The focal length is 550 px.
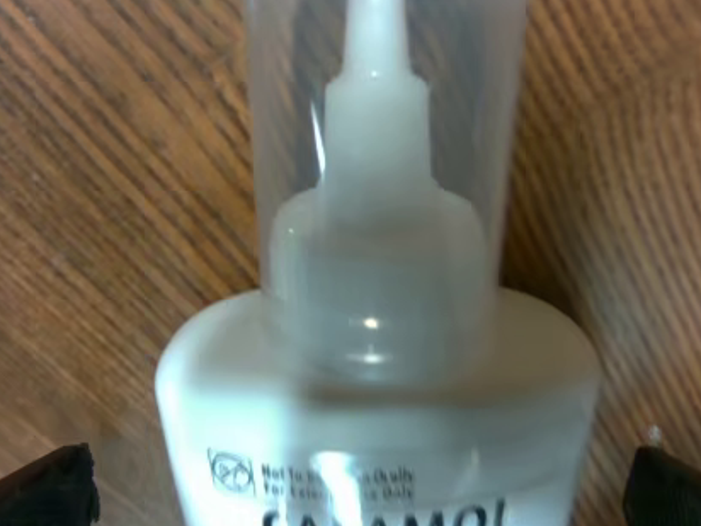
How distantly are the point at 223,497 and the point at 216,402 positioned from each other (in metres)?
0.014

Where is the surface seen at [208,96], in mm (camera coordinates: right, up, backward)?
(-20, 23, -79)

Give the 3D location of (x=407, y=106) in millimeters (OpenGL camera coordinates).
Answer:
(8, 22, -78)

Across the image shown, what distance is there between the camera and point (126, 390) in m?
0.100

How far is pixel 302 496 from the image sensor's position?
69mm

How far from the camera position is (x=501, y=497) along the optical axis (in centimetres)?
7.1

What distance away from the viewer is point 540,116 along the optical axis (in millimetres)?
81

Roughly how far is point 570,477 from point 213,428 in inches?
2.02

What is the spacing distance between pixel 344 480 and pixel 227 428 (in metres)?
0.016

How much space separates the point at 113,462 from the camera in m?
0.107

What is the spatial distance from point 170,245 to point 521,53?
60 millimetres

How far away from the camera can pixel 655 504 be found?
8.3 cm

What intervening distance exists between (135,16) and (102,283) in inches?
1.62

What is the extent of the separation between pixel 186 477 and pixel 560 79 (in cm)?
7.7

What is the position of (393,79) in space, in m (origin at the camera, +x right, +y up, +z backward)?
(0.006, 0.025, -0.077)

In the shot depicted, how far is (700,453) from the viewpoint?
11.0 cm

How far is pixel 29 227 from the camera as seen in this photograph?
8.6cm

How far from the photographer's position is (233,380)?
0.072 meters
